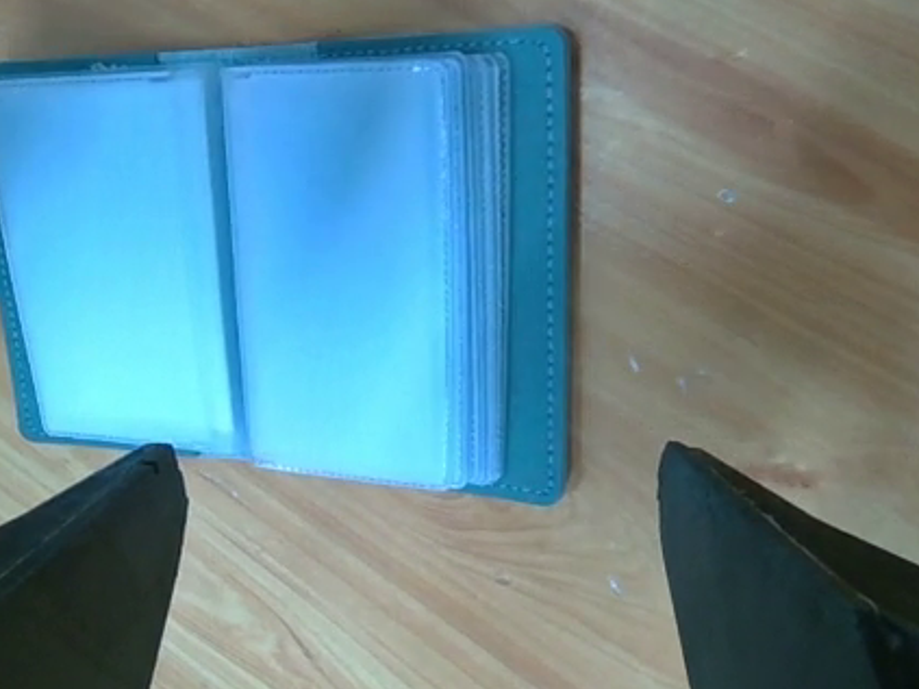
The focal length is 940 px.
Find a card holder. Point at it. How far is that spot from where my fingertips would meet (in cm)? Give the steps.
Where the fingertips would meet: at (381, 471), depth ≈ 14.9 cm
Card holder: at (270, 270), depth ≈ 21.8 cm
Forward = object depth − fingertip depth = 21.8 − 14.9 = 6.9 cm
Right of the fingertips ≈ -2.9 cm
Down from the fingertips ≈ -3.8 cm
Straight-line distance = √(forward² + right² + down²) = √(6.9² + (-2.9)² + (-3.8)²) = 8.4 cm
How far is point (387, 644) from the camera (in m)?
0.251
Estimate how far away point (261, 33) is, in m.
0.220
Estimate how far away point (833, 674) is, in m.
0.083
